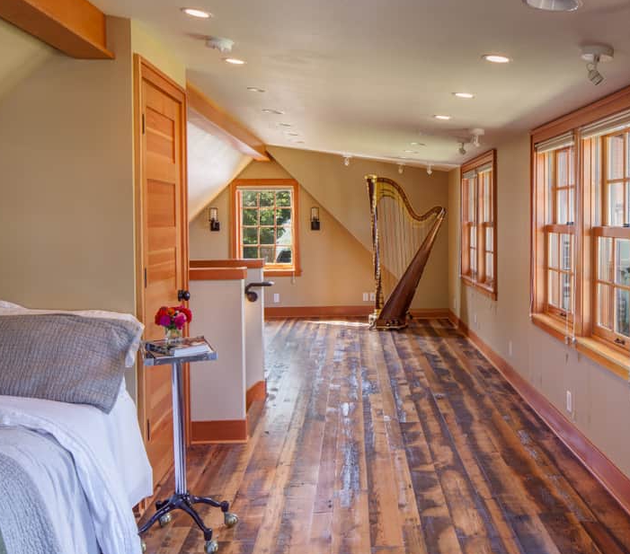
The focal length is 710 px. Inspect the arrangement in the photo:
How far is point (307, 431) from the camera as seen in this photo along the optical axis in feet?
15.8

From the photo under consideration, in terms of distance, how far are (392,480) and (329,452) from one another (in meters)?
0.59

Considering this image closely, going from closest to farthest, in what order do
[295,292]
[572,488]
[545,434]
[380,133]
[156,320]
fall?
[156,320] → [572,488] → [545,434] → [380,133] → [295,292]

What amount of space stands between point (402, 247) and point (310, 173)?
1663 mm

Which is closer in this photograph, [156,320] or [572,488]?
[156,320]

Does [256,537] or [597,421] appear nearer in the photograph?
[256,537]

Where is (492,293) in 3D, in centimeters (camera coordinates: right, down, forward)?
(172, 16, 690)

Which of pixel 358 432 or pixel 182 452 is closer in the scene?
pixel 182 452

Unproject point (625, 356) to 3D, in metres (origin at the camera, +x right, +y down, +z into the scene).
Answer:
(1.62, 0.41, 3.73)

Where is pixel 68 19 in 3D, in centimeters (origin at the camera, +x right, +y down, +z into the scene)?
(-99, -103, 280)

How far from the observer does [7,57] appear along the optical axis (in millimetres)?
3049

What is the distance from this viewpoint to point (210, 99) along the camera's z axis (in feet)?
18.2

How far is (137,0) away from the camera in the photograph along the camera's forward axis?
9.64ft

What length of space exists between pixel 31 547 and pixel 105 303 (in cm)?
157

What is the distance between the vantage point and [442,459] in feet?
13.8

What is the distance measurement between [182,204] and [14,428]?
2158 millimetres

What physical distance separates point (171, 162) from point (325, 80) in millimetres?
1010

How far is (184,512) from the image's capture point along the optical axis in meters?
3.41

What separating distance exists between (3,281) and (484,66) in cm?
250

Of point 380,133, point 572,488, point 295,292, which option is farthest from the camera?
point 295,292

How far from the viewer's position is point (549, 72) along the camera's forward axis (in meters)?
3.26

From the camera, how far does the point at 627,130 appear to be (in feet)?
12.4

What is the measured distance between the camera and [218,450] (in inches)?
175
